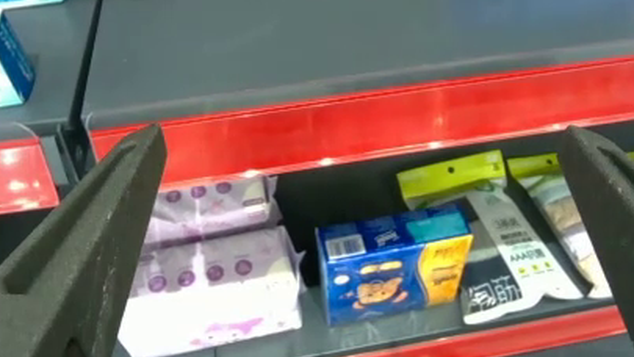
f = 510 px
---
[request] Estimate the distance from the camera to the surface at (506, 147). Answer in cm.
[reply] 80.0
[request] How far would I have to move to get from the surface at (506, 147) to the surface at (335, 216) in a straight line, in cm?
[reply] 29.3
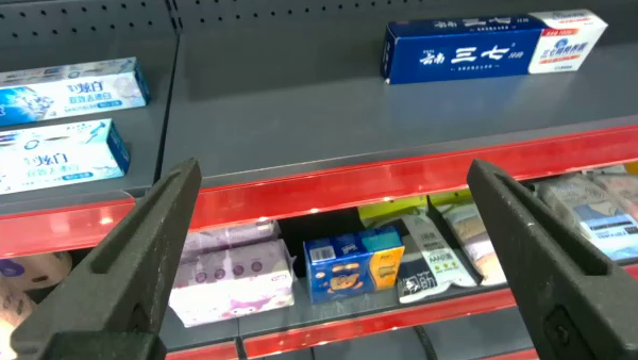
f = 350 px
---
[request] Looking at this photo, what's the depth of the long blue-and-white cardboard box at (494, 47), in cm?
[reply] 38.4
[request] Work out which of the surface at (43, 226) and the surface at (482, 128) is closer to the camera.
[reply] surface at (43, 226)
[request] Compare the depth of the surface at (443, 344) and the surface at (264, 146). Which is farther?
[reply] surface at (443, 344)
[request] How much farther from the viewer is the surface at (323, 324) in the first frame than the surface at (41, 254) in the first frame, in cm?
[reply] 54.6
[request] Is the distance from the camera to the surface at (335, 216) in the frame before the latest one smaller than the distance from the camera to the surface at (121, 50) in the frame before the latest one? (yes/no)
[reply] no
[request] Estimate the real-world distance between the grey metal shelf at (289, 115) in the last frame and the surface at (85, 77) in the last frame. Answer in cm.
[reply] 21.5
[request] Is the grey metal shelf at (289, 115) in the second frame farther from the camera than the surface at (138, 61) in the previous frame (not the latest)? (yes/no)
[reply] yes
